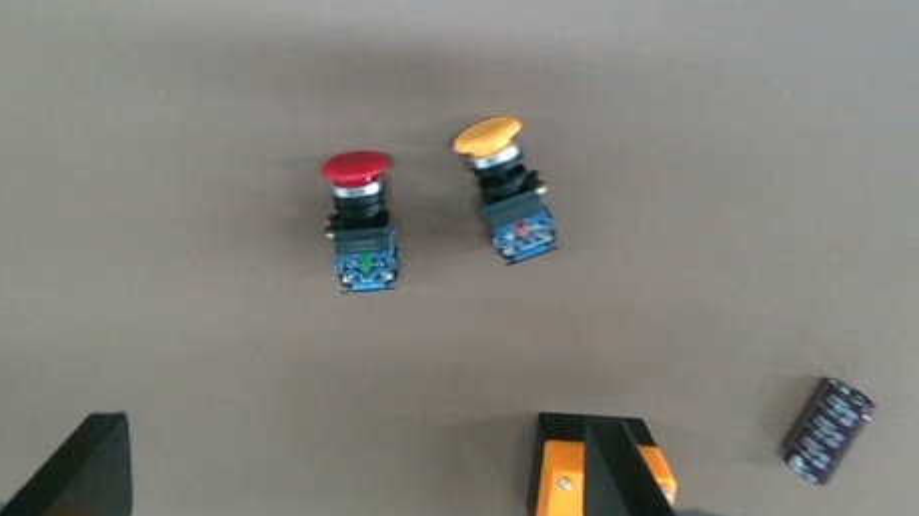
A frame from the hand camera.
Looking through the camera, the red button is about 45 cm away.
The span of the small black cylinder along its longest direction is 7 cm.
Judging by eye, the small black cylinder is 48 cm from the camera.
